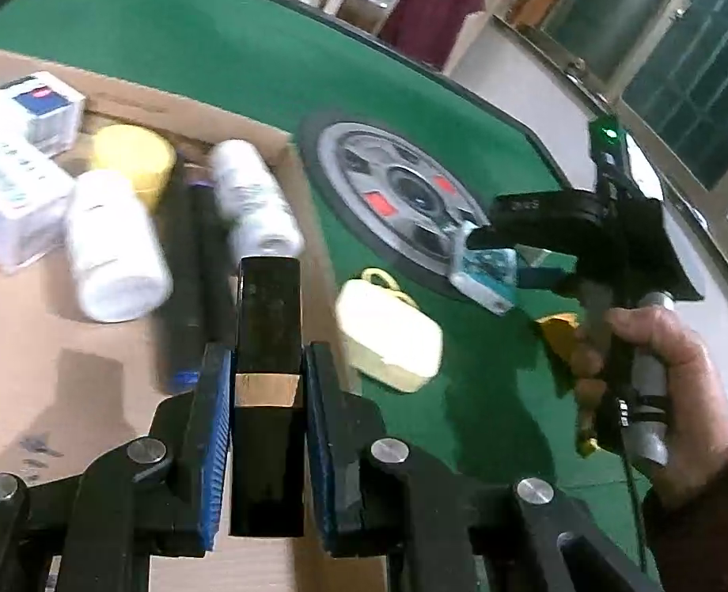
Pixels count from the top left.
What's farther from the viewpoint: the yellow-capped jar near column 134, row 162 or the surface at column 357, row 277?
My answer is the surface at column 357, row 277.
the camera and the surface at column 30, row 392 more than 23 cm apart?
Nope
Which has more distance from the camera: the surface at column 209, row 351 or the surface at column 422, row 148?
The surface at column 422, row 148 is the farther one.
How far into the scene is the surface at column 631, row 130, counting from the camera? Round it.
The depth is 141 cm.
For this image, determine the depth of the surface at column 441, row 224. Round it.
Maybe 40 cm.
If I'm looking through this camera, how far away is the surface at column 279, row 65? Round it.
Estimated at 44 cm.
